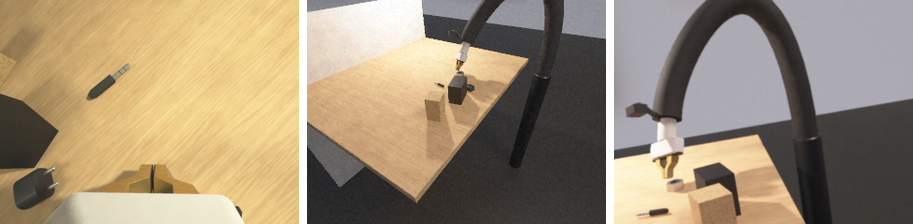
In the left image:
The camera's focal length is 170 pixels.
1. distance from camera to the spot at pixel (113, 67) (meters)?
0.251 meters.
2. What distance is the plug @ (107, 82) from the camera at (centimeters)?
23.3 centimeters.
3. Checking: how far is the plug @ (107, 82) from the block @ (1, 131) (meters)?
0.122 meters.
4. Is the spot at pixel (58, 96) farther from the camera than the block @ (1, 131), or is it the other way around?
The spot at pixel (58, 96).
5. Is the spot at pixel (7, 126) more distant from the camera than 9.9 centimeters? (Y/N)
Y.
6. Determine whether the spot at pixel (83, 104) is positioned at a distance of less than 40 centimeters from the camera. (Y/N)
Y.
